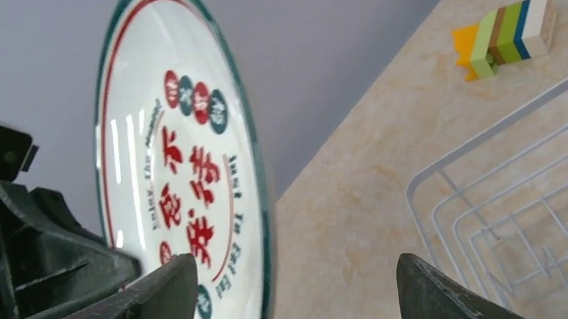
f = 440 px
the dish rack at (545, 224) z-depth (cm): 39.8
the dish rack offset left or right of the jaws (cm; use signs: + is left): -21.8
